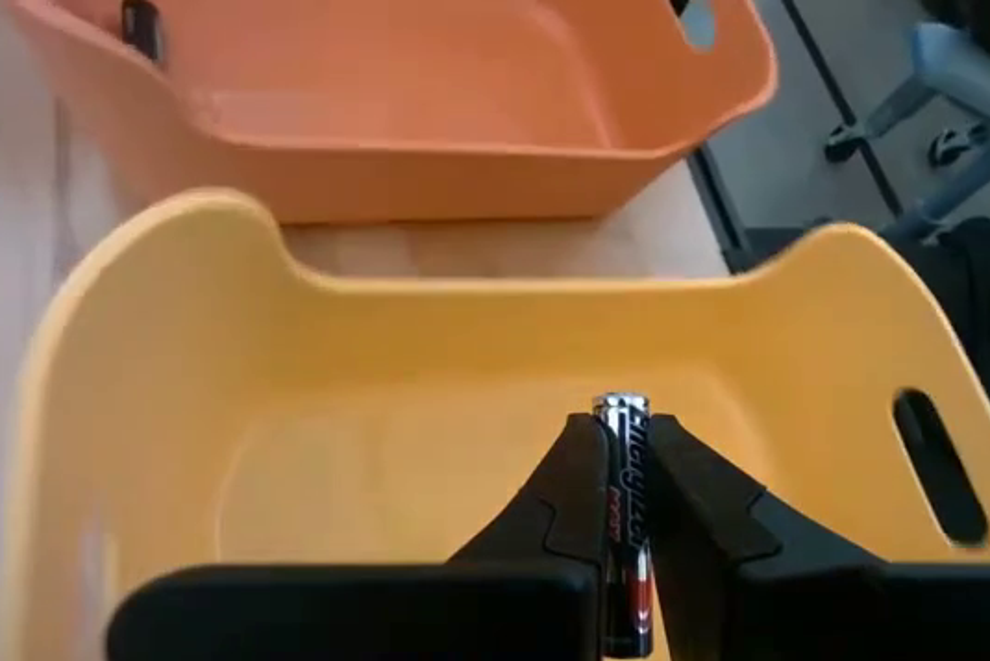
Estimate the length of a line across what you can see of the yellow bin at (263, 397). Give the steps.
Physical size: about 19.8 cm
Edge pixels: (19, 441), (955, 342)
Size in the image = sqrt((955 - 19)^2 + (441 - 342)^2) = 941 px
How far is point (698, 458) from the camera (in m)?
0.085
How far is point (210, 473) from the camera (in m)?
0.147
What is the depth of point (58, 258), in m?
0.161
